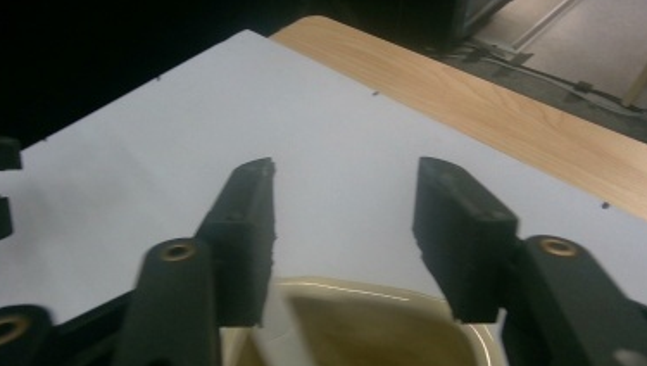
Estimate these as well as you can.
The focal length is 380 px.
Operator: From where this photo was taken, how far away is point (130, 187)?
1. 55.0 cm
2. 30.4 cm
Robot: 2
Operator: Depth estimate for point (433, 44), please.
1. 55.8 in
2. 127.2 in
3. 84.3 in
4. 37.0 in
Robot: 1
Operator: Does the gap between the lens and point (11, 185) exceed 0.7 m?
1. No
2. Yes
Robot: 1
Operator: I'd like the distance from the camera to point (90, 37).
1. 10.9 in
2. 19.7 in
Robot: 2
